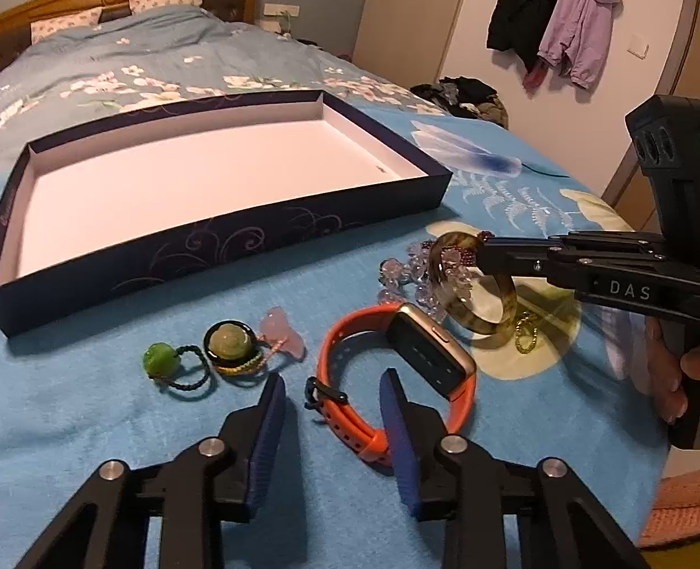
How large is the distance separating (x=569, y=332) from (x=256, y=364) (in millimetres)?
192

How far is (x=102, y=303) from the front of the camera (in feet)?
0.435

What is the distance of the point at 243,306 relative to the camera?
0.153m

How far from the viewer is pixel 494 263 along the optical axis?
0.186 m

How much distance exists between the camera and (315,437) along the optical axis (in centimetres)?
11.9

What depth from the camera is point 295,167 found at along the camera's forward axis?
0.250 meters

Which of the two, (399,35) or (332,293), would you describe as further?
(399,35)

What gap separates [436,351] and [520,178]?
316 mm

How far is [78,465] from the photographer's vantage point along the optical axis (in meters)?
0.082

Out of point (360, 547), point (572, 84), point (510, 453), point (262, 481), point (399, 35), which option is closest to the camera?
point (262, 481)

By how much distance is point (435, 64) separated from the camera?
5.646ft

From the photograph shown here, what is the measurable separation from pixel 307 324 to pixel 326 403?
0.046m

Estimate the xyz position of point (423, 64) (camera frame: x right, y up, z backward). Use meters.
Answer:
(0.475, 1.365, -1.791)

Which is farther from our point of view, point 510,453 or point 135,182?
point 135,182

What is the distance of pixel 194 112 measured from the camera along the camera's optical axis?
0.843ft

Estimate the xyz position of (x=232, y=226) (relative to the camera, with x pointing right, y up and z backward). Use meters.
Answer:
(-0.055, 0.028, -0.154)

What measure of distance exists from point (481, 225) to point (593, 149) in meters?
1.462

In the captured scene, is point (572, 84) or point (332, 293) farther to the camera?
point (572, 84)

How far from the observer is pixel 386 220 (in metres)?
0.225

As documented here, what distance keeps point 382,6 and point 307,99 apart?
2350mm

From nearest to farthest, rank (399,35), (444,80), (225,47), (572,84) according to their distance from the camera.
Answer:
(225,47) → (572,84) → (444,80) → (399,35)

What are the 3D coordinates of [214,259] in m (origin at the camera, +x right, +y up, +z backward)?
(-0.067, 0.013, -0.161)

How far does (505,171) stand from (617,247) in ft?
0.739
